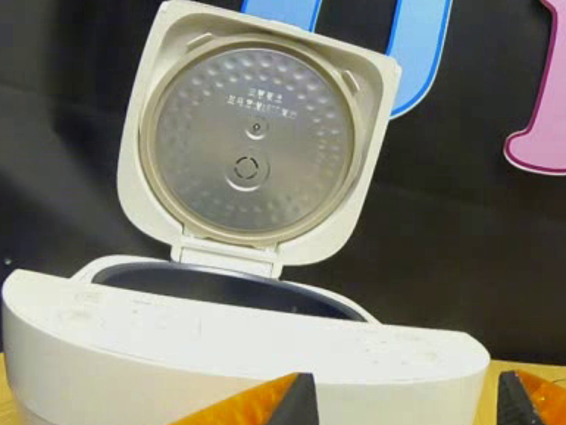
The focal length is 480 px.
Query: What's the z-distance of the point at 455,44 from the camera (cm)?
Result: about 53.8cm
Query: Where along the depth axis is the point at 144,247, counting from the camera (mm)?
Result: about 737mm
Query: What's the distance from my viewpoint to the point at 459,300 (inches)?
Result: about 24.5in
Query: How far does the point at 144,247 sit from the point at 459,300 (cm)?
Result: about 48.9cm
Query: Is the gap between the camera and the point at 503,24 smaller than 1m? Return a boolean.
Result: true
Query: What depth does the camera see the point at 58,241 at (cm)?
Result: about 71.6cm
